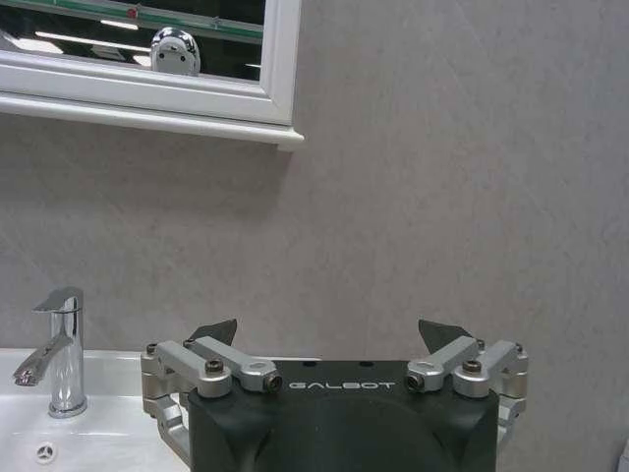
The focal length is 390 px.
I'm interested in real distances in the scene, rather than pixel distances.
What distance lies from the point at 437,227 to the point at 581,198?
298mm

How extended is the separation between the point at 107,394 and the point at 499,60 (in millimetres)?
886

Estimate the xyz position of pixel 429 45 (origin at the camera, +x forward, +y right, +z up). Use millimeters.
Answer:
(658, 208, 332)

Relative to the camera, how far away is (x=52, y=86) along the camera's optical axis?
485 mm

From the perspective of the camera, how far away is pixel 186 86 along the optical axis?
0.507 meters

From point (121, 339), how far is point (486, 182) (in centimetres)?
70.5

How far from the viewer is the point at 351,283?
27.58 inches

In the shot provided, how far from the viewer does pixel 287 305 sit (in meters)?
0.690

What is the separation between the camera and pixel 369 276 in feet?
2.307

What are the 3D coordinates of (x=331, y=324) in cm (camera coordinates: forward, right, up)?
(70.8, 4.1, -15.8)

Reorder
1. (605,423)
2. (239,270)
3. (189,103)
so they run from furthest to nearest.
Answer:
(605,423)
(239,270)
(189,103)

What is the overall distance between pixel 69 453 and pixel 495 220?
78.6 centimetres

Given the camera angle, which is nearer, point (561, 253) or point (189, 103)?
point (189, 103)

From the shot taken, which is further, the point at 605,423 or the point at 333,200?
the point at 605,423

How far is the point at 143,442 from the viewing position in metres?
0.558

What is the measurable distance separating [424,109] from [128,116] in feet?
1.561

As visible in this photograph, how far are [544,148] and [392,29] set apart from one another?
14.15 inches

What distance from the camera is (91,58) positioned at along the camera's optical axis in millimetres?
505

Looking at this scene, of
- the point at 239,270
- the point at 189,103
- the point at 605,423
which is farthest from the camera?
the point at 605,423

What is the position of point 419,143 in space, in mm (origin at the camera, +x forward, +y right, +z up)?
(680, 195, 169)

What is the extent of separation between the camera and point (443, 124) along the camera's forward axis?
26.83 inches

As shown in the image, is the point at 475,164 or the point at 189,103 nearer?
the point at 189,103

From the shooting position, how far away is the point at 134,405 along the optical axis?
2.020 ft
